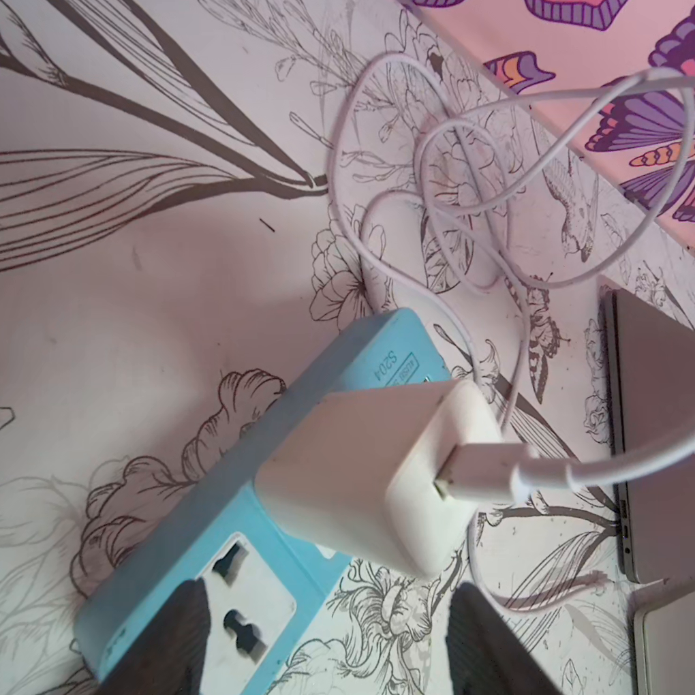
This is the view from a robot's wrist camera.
Input: how far do my fingers have to go to hit the blue power strip, each way
Roughly is fine. Use a full sentence.
Output: The three-part move needed to put the fingertips on the blue power strip is 20 millimetres right, 5 millimetres up and 100 millimetres forward.
